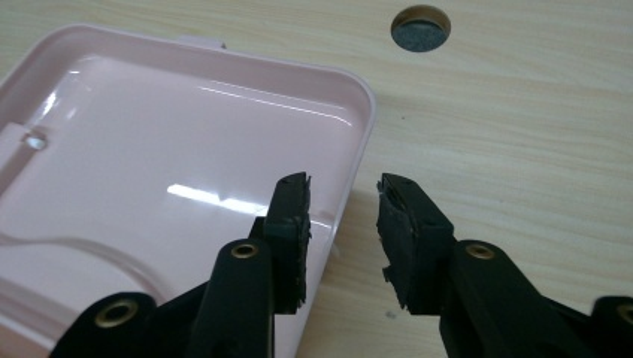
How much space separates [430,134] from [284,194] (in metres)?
0.193

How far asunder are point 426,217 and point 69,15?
0.460 m

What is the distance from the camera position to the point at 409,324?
215 millimetres

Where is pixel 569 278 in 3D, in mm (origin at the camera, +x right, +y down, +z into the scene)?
(162, 64, 206)

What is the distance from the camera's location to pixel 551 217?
218mm

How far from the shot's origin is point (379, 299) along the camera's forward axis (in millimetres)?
223

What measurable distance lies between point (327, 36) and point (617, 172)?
24.3cm

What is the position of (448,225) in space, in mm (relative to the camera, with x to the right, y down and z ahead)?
(30, 11, 73)

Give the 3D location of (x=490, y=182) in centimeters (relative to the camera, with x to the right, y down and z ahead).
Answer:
(12.5, 0.3, 23.2)

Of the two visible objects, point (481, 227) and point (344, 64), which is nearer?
point (481, 227)

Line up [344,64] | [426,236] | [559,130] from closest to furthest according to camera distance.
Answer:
[426,236]
[559,130]
[344,64]

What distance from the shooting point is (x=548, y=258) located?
0.693ft

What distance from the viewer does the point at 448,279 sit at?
0.235ft

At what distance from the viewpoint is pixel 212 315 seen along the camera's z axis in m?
0.053

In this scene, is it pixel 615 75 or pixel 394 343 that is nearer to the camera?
pixel 394 343

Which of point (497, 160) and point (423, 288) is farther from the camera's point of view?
point (497, 160)

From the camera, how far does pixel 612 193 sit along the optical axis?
0.216 metres

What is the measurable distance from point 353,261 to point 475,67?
0.182 m

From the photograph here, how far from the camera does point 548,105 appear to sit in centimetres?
24.0

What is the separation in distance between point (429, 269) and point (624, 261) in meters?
0.214

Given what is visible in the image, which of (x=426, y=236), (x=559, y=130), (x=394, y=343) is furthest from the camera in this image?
(x=559, y=130)

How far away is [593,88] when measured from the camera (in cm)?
23.8
